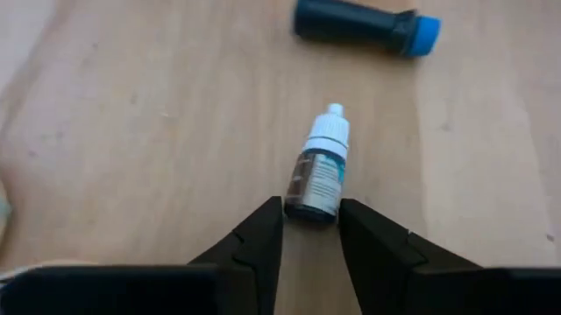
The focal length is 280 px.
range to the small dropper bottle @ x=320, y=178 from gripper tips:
1.6 cm.
